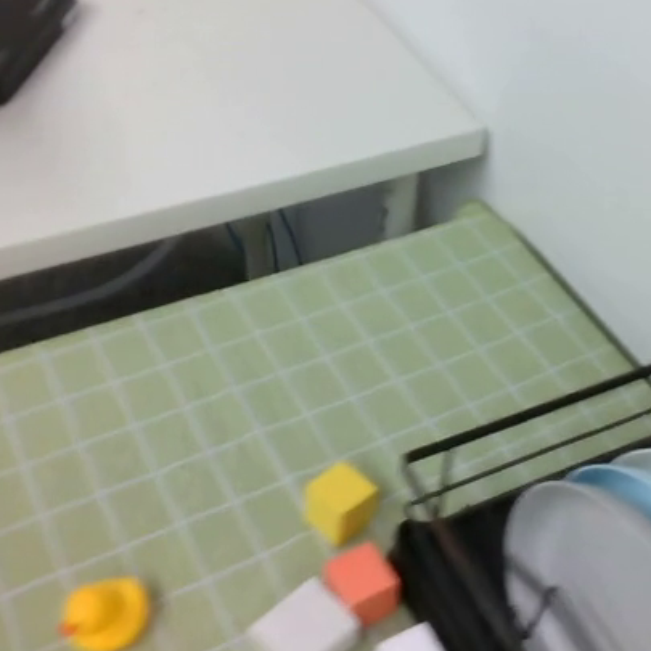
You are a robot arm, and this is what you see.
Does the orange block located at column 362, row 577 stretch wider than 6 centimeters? No.
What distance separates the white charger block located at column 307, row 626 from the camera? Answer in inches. 23.7 inches.
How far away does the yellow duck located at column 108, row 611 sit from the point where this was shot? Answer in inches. 23.5 inches.
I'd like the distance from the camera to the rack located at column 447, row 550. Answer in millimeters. 578 millimeters.
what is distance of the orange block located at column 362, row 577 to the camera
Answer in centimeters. 62.0 centimeters.
